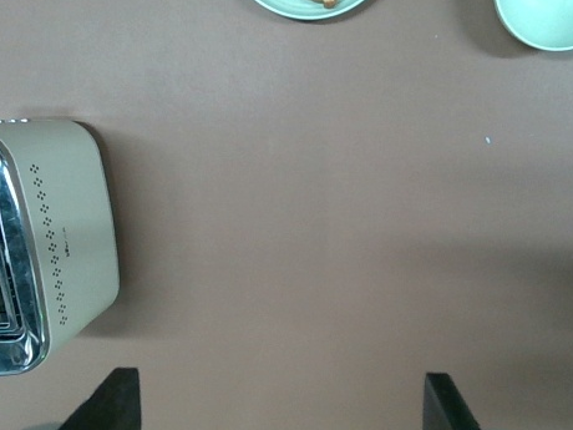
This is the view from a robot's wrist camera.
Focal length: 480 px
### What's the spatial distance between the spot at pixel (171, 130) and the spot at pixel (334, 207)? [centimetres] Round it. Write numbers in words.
Twenty-two centimetres.

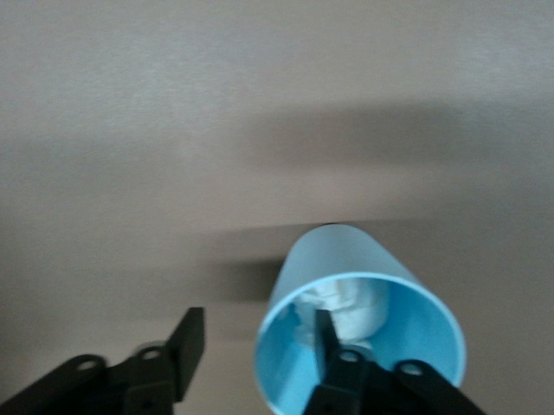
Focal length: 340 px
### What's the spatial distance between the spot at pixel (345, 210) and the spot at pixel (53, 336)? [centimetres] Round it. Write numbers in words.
Twenty-one centimetres.

